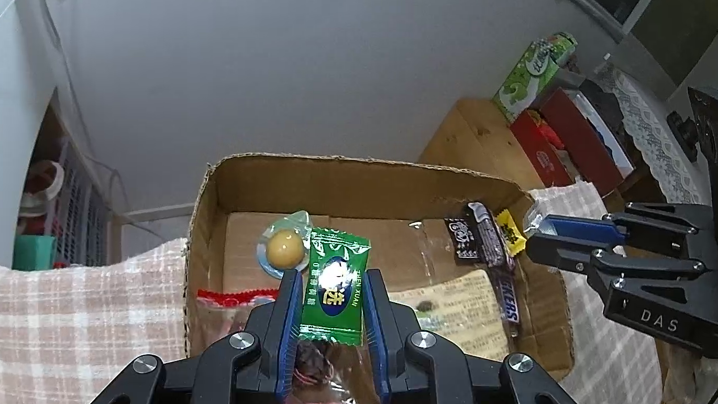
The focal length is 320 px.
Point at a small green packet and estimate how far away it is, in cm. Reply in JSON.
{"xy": [331, 317], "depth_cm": 11.5}
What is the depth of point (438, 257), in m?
0.250
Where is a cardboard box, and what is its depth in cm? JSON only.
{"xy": [397, 205], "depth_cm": 24.8}
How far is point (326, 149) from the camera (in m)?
0.854
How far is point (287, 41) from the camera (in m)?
0.531
